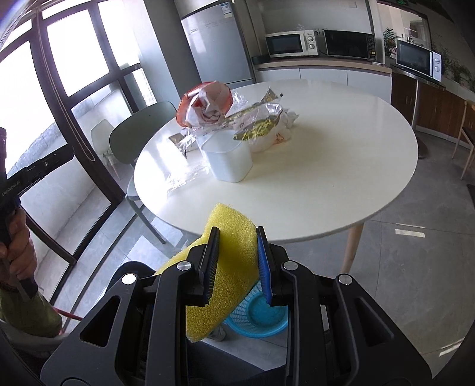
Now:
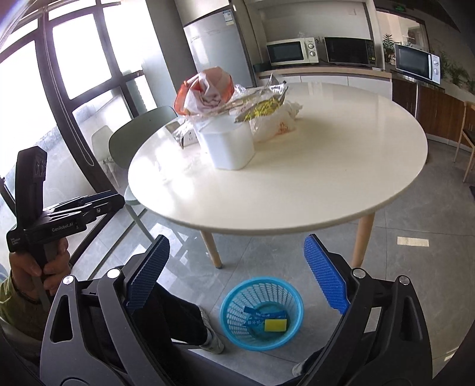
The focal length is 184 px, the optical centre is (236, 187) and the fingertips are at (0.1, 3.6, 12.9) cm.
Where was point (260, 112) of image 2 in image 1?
[257, 132]
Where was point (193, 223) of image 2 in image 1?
[199, 233]
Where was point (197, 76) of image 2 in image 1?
[197, 92]
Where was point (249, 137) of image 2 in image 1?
[247, 153]
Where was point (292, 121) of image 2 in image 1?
[288, 132]
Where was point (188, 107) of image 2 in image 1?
[190, 121]
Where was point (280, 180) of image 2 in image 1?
[274, 195]
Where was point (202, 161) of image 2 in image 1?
[205, 171]
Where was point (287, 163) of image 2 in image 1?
[281, 177]
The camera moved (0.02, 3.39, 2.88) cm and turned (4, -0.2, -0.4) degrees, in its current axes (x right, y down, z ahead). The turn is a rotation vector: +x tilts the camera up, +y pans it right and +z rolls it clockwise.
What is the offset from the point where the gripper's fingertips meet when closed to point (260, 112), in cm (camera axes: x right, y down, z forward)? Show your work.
Match in image 1: (257, 132)
Lens distortion: too large to triangulate
Depth by eye ≈ 20.4 cm
Right of the camera ≈ 2.8 cm
Down from the camera ≈ -9.0 cm
From the fingertips = (right, down, depth) - fingertips = (2.8, -9.0, 20.4) - (0.1, 3.6, 12.9) = (2.7, -12.6, 7.5) cm
If I closed now, would that point be between the fingertips? no
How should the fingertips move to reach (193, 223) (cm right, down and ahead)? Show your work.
Match in image 1: (199, 233)
Lens distortion: small
Without the rotation = (199, 233) rotated by (-4, 0.2, 0.4) degrees = (199, 247)
Disparity in y = 247 - 223 = 24 px
Pixels from centre = 247 - 187 = 60 px
Depth = (focal length * move down - pixels from centre * move ahead) / disparity = (184 * 3.39 - 60 * 2.88) / 24 = (623.76 - 172.8) / 24 = 450.96 / 24 = 18.8 cm
Right of the camera ≈ -4.6 cm
Down from the camera ≈ 3.8 cm
From the fingertips = (right, down, depth) - fingertips = (-4.6, 3.8, 18.8) - (0.1, 3.6, 12.9) = (-4.7, 0.2, 5.9) cm
If I closed now, would that point be between the fingertips? no
